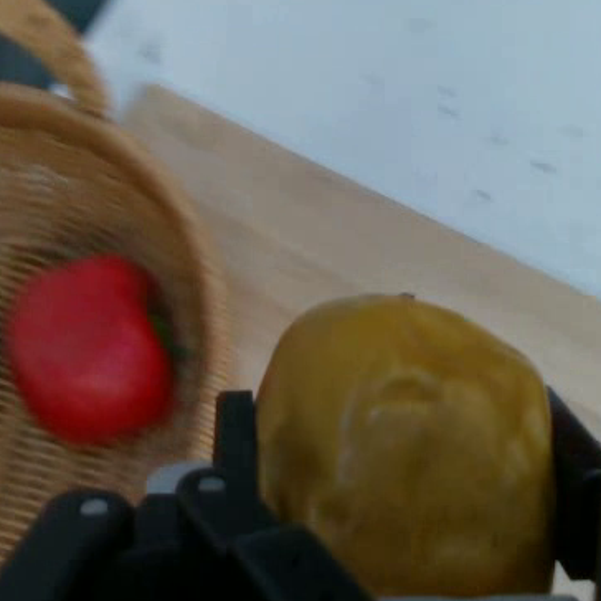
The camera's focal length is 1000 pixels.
Direction check: does moving the yellow-brown potato to the red pepper mean going left or right in the image?
Answer: left
Is the red pepper less wide than 4 centimeters? Answer yes or no.
Answer: no
hey, quick one: if someone slid the yellow-brown potato over to the red pepper, would it be getting closer to the camera or farther from it?
Answer: farther
